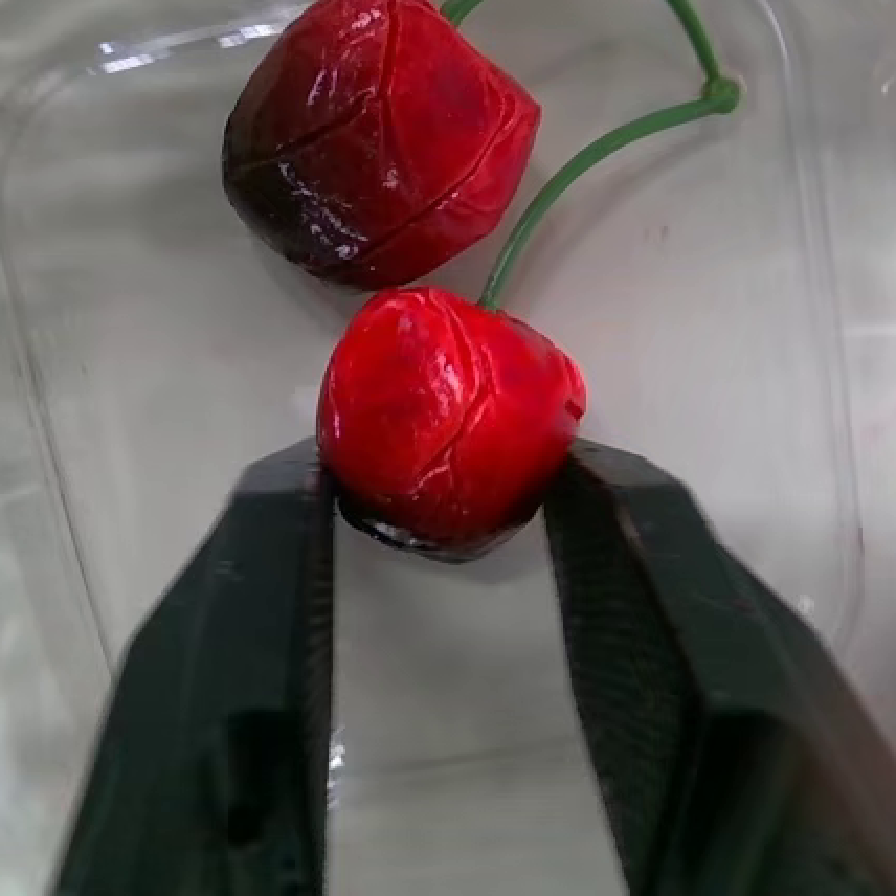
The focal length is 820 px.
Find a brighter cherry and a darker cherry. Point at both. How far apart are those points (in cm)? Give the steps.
Brighter cherry: at (453, 411), depth: about 8.3 cm
Darker cherry: at (375, 130), depth: about 8.4 cm
Gap in the image plane: about 3.0 cm
Depth gap = 8.4 - 8.3 = 0.1 cm
Distance = sqrt(gap in the image plane^2 + depth gap^2) = sqrt(3.0^2 + 0.1^2) = 3.0 cm
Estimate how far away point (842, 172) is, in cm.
10.4
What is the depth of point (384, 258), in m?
0.091
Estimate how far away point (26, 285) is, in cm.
11.0
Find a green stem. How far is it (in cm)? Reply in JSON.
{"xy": [599, 147], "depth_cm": 10.3}
